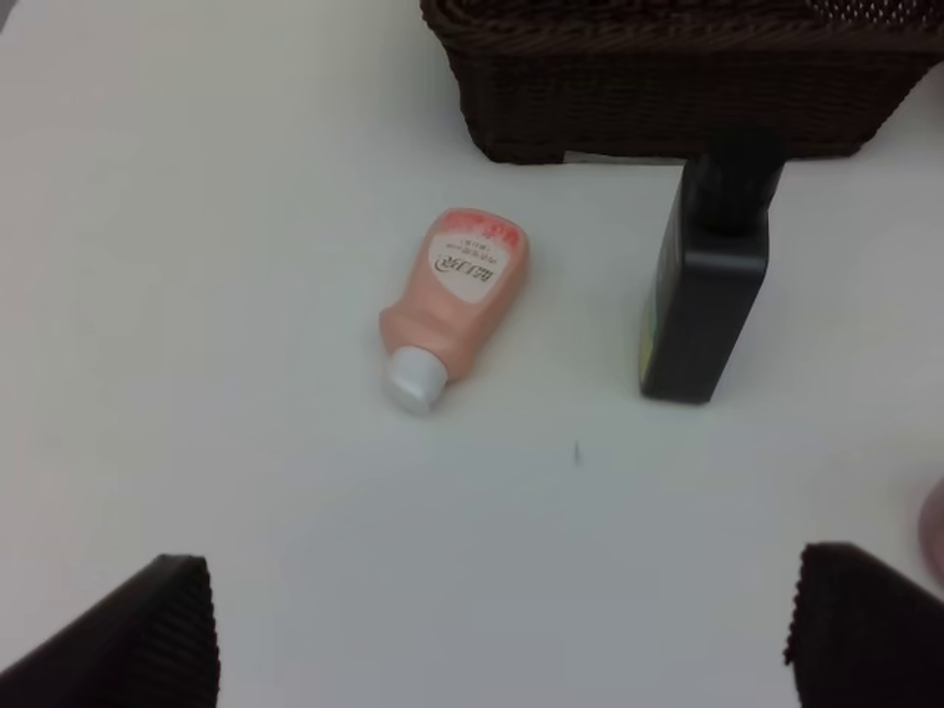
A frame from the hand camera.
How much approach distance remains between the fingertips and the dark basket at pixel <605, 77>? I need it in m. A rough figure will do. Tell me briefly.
The dark basket at pixel <605, 77>: 0.39 m.
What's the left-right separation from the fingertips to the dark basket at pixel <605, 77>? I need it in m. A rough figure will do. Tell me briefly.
Just about 0.06 m to the right.
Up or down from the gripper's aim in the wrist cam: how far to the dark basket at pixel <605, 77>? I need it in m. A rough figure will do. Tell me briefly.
Around 0.03 m up, I think.
